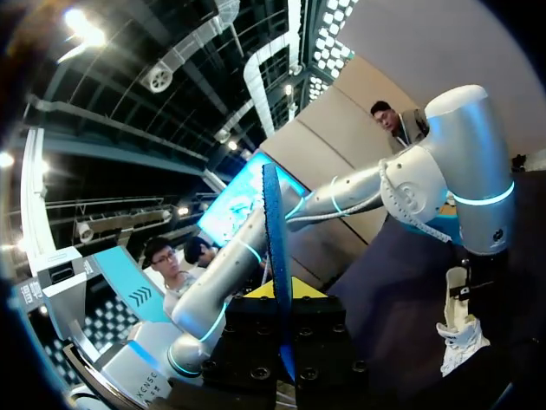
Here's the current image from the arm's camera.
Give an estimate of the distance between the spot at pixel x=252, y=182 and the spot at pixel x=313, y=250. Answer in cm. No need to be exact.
approximately 106cm

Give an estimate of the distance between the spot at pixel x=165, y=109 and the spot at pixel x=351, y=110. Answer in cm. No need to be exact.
approximately 466cm

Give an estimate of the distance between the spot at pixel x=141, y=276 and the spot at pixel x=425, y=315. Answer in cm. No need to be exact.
approximately 291cm

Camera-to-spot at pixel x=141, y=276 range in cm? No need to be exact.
approximately 194cm

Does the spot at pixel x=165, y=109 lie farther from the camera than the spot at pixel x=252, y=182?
yep

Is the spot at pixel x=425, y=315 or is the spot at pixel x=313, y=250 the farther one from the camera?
the spot at pixel x=313, y=250

